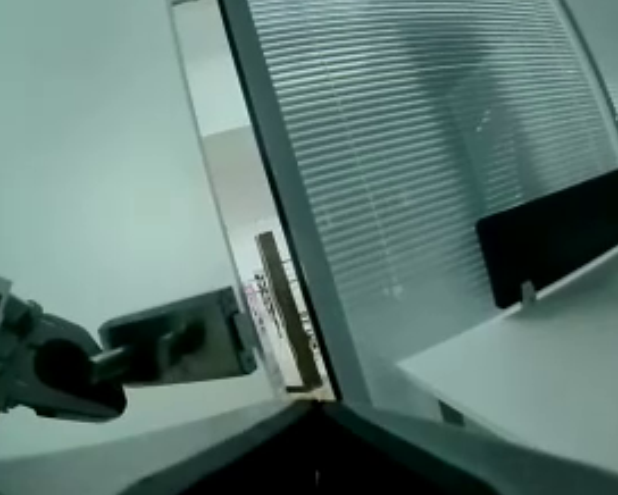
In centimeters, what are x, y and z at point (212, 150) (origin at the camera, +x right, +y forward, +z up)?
(-83.6, 282.5, 82.5)

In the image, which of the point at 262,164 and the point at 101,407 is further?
the point at 262,164

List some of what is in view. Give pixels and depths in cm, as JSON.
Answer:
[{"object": "door", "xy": [46, 146], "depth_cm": 75.4}]

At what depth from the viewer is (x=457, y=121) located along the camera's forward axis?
840mm

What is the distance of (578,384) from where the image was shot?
1.350ft

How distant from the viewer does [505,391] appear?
0.484 metres

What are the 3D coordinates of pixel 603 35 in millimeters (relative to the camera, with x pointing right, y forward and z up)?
(1246, 1009, 882)

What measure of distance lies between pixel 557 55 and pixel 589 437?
49.27 inches

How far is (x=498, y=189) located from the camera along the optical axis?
2.794ft

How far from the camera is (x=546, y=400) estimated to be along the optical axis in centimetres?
41.6

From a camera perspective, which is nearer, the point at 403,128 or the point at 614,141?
the point at 403,128

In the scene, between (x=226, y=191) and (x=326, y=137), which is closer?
(x=326, y=137)

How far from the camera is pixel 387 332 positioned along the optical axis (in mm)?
762

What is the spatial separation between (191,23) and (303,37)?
101.28 inches

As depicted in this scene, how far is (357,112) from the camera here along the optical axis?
2.581ft

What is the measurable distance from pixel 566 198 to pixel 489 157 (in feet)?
0.869

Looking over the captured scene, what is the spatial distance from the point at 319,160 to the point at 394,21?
0.487 metres

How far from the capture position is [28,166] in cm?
74.0
